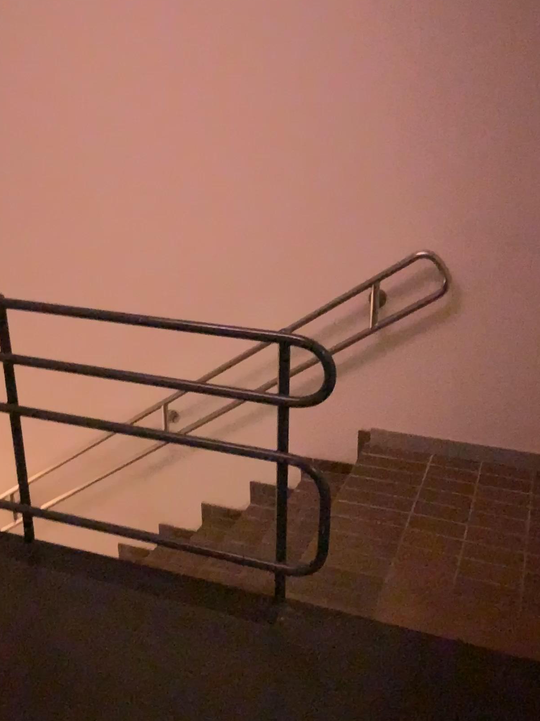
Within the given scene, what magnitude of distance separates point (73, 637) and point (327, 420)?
1.61m

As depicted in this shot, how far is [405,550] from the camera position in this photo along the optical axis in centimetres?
251

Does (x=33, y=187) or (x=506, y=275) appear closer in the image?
(x=506, y=275)

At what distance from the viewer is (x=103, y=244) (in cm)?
343

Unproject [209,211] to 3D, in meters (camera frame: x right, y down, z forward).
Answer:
(-0.27, -0.65, 3.18)

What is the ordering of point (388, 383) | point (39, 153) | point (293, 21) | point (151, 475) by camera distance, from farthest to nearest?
point (151, 475) → point (39, 153) → point (388, 383) → point (293, 21)

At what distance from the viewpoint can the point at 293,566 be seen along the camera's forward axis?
2137mm

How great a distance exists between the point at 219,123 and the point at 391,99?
728 mm

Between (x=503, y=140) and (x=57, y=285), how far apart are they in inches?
86.4

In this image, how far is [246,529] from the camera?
327cm

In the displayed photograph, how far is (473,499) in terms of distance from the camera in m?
2.82

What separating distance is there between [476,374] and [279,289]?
0.91 metres

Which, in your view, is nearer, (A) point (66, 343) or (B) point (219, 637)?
(B) point (219, 637)

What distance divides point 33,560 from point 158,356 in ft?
4.44

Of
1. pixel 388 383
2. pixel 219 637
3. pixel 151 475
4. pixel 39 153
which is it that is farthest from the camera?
pixel 151 475

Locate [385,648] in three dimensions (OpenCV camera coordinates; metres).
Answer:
(0.33, 0.83, 2.06)

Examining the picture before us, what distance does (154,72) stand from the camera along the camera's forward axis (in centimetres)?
305

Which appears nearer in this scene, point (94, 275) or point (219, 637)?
point (219, 637)

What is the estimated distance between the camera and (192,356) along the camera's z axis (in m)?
3.54

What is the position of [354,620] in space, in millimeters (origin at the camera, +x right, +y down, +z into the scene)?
(256, 788, 2168)

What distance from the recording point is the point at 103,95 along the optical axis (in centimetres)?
317

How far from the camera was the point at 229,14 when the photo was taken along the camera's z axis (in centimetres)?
286

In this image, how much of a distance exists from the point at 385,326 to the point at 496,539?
0.99 m
